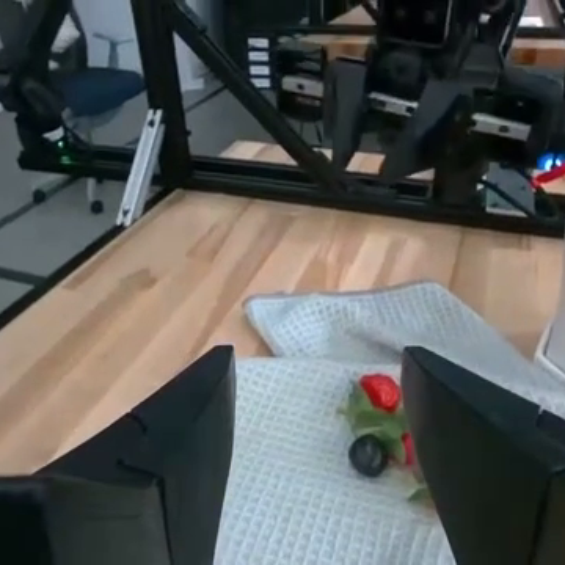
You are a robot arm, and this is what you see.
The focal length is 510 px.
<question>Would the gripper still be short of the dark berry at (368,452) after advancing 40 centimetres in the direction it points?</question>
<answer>nope</answer>
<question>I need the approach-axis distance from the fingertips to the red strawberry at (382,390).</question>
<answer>The fingertips would draw even with the red strawberry at (382,390) after a forward move of 19.6 centimetres.</answer>
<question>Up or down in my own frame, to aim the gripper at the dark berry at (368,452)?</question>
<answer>In the gripper's own frame, pointing straight at the dark berry at (368,452) requires the gripper to move down.</answer>
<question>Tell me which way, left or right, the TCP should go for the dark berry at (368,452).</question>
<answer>Relative to the gripper, the dark berry at (368,452) is on the right.</answer>
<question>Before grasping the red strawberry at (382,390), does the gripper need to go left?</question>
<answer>nope</answer>
